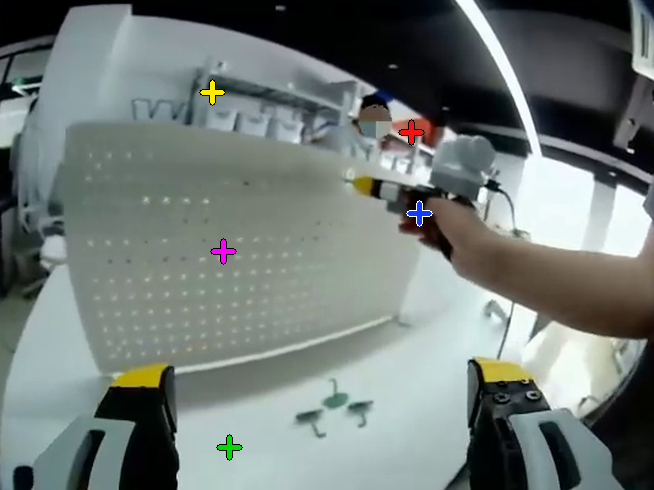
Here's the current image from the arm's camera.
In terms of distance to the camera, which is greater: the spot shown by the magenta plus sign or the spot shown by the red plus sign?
the spot shown by the red plus sign
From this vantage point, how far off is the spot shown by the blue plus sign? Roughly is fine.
about 30 cm
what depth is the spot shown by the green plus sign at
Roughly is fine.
about 25 cm
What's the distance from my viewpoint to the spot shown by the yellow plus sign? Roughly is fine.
about 213 cm
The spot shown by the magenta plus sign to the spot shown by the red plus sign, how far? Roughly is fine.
about 454 cm
